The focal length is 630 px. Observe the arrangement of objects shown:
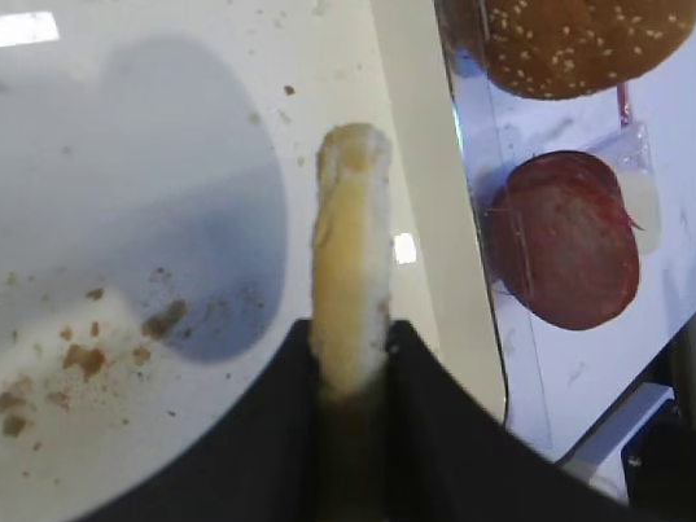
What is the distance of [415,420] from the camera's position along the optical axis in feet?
0.272

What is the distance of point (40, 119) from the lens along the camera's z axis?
164mm

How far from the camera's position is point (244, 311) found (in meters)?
0.210

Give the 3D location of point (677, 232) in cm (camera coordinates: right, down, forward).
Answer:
(22.6, -2.0, 43.8)

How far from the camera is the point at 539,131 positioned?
32.6 centimetres

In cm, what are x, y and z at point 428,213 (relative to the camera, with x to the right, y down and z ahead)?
(3.3, -2.0, 25.7)

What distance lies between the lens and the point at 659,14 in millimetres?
211

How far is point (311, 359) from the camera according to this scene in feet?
0.331

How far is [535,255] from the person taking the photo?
26.1 cm

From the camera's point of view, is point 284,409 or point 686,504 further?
point 686,504

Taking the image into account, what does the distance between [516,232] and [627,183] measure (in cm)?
5.8

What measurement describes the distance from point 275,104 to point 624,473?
1.272ft

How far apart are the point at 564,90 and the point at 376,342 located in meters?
0.176

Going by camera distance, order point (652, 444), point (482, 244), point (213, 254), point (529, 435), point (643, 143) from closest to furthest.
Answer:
point (213, 254) < point (482, 244) < point (529, 435) < point (643, 143) < point (652, 444)

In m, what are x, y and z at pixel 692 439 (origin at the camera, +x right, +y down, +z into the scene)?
(0.241, 0.124, 0.457)

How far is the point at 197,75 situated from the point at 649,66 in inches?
6.28

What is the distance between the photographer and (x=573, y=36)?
222 millimetres

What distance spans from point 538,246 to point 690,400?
0.366 meters

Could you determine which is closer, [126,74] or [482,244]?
[126,74]

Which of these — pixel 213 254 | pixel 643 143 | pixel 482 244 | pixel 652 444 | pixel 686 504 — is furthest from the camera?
pixel 652 444

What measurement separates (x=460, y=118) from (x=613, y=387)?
0.237m

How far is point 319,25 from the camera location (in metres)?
0.222
